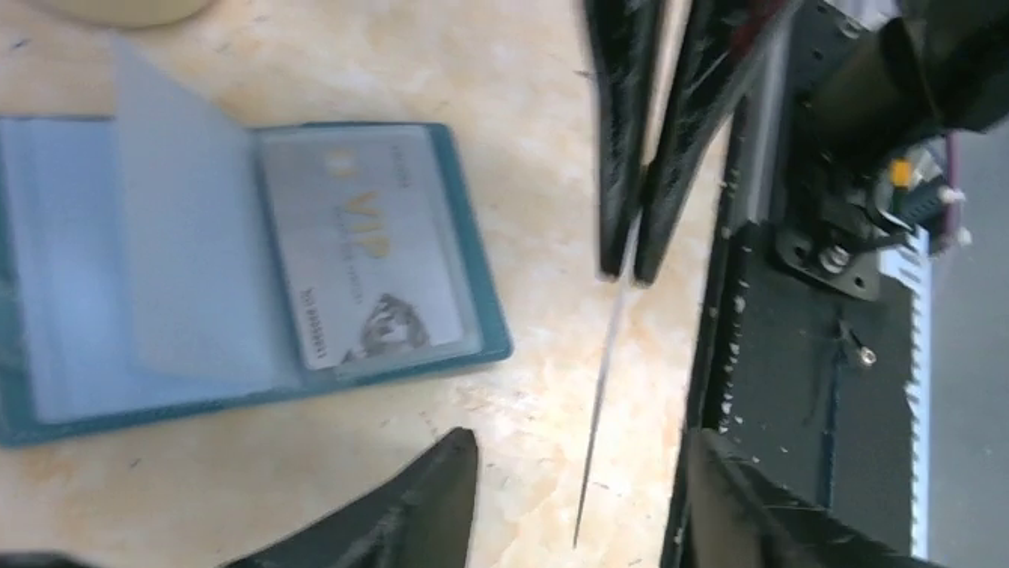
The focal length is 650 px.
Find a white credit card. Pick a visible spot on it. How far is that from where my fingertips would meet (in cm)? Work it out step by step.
Where the fingertips would meet: at (581, 446), depth ≈ 14.9 cm
White credit card: at (365, 226), depth ≈ 23.6 cm
Forward = object depth − fingertip depth = 23.6 − 14.9 = 8.7 cm
Right of the fingertips ≈ -7.8 cm
Down from the fingertips ≈ -6.8 cm
Distance = √(forward² + right² + down²) = √(8.7² + (-7.8)² + (-6.8)²) = 13.5 cm
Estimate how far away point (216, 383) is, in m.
0.200
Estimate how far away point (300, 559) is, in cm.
7.7
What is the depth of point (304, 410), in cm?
22.1
